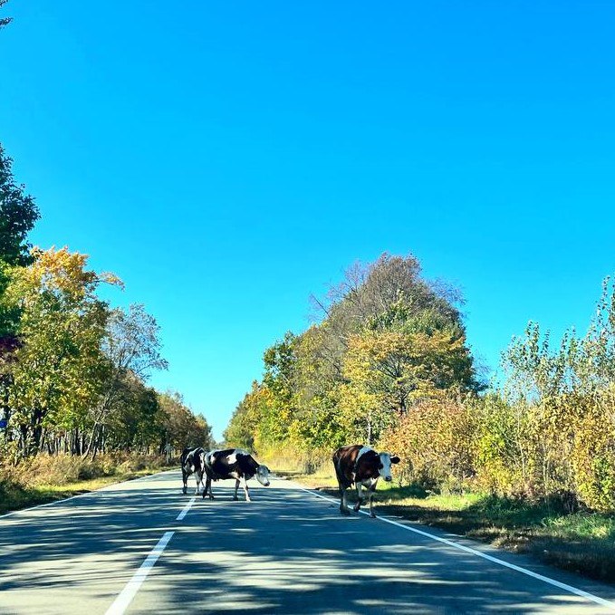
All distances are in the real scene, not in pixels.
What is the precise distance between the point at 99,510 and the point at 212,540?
24.8 feet

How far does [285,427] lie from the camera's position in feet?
211

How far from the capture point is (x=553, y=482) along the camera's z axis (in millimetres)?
16141

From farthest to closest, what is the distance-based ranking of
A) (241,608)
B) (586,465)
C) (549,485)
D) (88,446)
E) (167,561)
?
(88,446) > (549,485) > (586,465) > (167,561) > (241,608)

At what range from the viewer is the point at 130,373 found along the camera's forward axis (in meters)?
56.0

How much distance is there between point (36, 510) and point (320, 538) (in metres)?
10.4

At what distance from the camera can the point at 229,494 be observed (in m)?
25.6

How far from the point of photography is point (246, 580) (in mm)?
7793

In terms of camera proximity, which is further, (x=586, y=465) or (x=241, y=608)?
(x=586, y=465)

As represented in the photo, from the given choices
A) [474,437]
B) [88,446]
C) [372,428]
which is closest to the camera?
[474,437]

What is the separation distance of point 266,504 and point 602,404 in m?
10.3

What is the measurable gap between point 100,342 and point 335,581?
35.5 m

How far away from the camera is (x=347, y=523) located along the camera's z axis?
47.7 feet

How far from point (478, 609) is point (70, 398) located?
31089mm

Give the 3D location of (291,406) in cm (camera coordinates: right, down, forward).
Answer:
(-154, 930, 6141)

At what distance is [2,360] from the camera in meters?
30.0

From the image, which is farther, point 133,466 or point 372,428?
point 133,466

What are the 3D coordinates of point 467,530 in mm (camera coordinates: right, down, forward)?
(3169, 4405, 12891)

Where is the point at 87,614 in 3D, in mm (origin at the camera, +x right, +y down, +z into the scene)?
(-2071, 2890, 6137)

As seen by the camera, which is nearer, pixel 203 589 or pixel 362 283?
pixel 203 589

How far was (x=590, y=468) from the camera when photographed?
13.6 metres

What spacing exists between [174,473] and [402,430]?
33471 mm

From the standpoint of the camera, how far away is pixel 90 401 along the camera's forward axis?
121 ft
